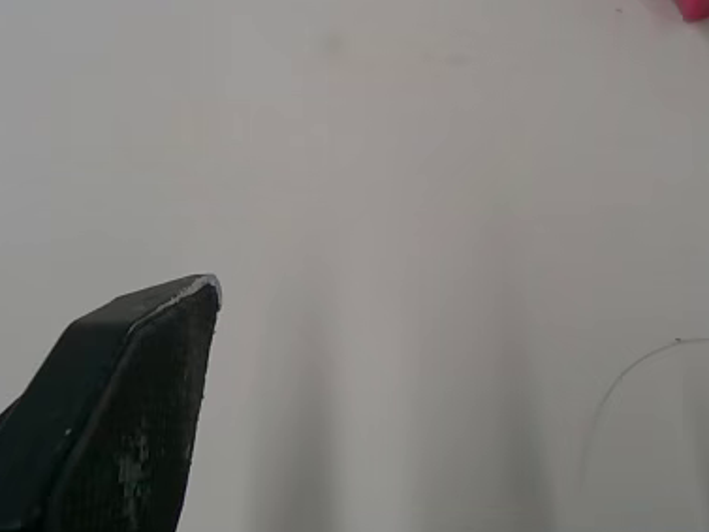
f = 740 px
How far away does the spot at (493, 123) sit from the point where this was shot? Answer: about 16.8 centimetres
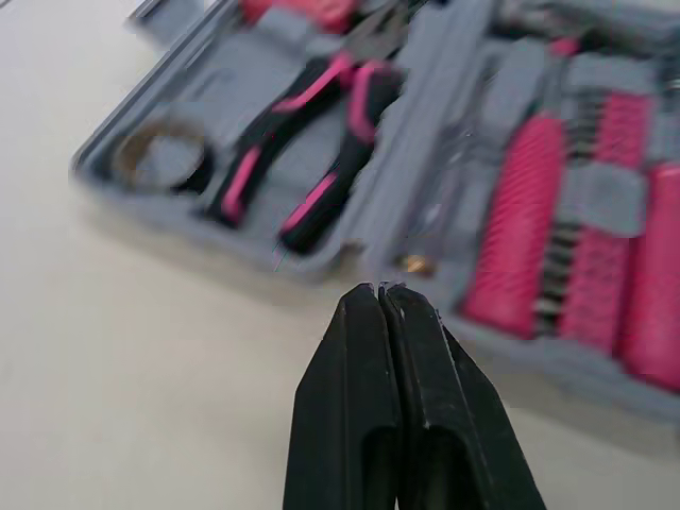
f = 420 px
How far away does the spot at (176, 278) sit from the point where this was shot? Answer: about 16.4 centimetres
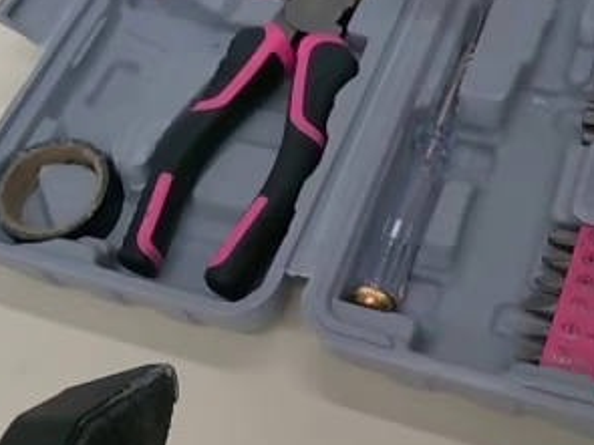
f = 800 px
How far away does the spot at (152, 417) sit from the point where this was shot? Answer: about 9.3 centimetres
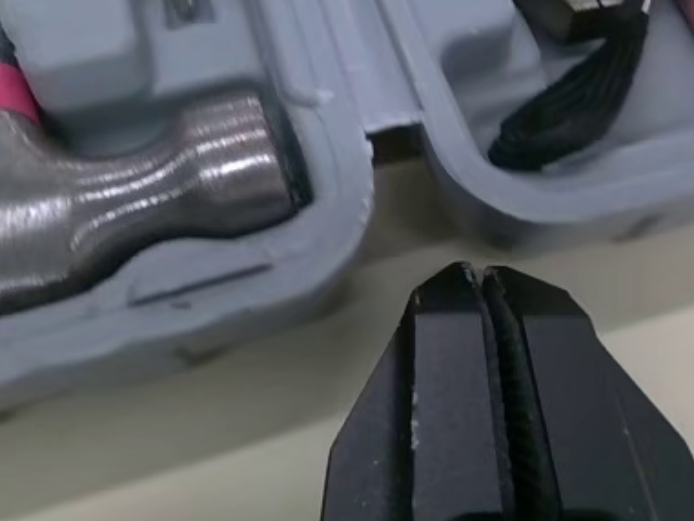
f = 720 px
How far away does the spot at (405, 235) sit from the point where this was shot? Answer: about 10.4 centimetres
